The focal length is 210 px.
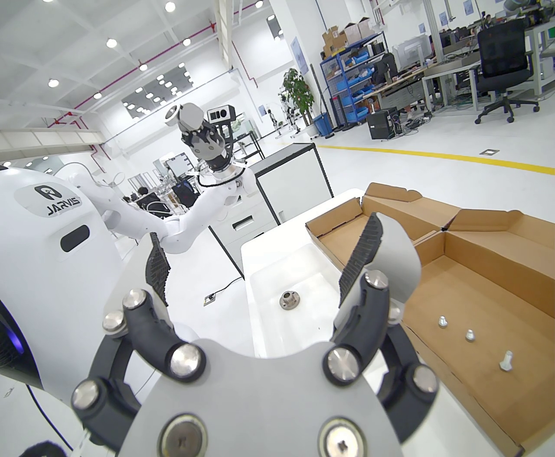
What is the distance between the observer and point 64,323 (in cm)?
28.2

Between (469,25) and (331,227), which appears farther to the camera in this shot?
(469,25)

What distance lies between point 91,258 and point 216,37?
7.65 metres

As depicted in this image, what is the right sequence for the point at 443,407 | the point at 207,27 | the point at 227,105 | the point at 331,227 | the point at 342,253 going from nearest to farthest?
the point at 443,407, the point at 227,105, the point at 342,253, the point at 331,227, the point at 207,27

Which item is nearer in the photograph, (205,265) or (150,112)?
(205,265)

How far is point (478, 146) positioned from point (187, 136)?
287.5cm

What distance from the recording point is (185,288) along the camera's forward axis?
8.143 feet

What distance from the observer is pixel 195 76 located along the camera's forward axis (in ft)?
19.68

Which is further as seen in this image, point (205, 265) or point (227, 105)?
point (205, 265)

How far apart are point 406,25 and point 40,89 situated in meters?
8.44

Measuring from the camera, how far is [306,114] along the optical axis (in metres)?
5.63

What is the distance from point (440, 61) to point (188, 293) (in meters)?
5.14

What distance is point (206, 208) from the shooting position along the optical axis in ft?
1.96

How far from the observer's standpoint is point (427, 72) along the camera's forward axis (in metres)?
3.09

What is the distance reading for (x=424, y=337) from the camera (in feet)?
1.13

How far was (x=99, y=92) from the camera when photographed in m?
5.72

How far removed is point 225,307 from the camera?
1818mm

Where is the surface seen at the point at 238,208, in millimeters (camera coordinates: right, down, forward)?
(-175, -71, 1211)

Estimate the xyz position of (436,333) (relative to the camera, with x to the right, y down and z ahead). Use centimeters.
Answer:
(29.3, 19.4, 33.9)

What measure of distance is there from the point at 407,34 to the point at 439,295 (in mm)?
6676

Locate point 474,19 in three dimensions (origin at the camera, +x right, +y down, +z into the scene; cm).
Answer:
(380.1, -371.1, 320.1)

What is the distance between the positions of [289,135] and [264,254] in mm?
5914

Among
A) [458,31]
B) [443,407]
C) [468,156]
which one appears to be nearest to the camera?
[443,407]
